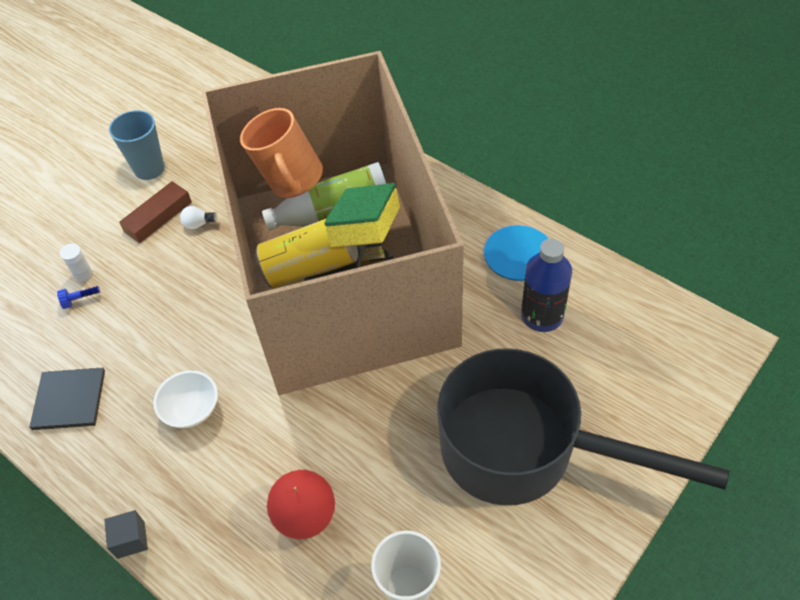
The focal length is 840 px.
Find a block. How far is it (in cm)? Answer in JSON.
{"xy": [155, 212], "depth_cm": 130.8}
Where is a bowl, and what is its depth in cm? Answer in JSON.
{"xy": [185, 399], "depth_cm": 113.3}
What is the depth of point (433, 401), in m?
1.116
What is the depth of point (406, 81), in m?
2.620
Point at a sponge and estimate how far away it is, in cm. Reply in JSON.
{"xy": [362, 215], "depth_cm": 101.0}
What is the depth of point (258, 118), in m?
1.173
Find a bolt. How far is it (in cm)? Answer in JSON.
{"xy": [69, 297], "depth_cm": 122.6}
